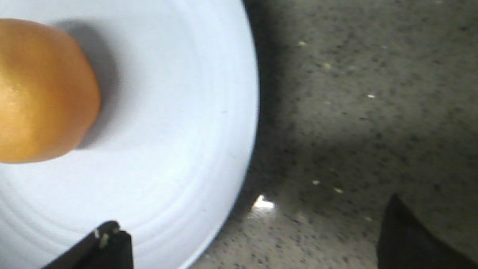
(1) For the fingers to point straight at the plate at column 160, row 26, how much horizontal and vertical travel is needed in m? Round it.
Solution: Left 0.05 meters / up 0.05 meters.
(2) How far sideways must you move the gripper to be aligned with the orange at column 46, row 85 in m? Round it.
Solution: Left 0.10 meters.
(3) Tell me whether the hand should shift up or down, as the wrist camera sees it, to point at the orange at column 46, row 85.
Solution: Up.
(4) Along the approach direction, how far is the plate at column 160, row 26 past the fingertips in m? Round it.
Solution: Approx. 0.13 meters.
